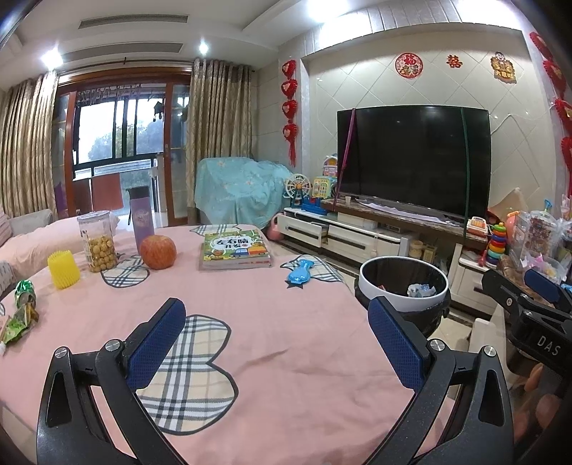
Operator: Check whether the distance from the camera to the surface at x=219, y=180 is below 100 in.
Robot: Yes.
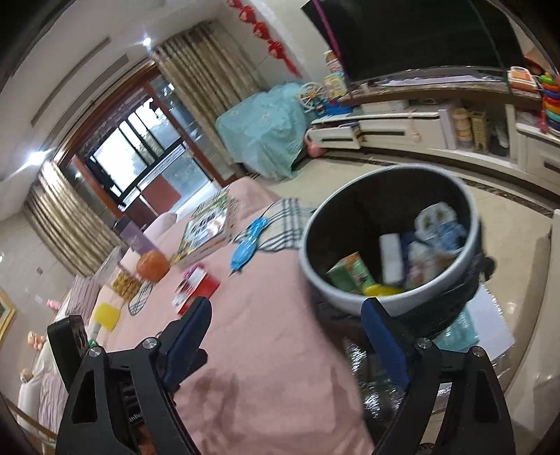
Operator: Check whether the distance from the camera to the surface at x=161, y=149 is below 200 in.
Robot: Yes.
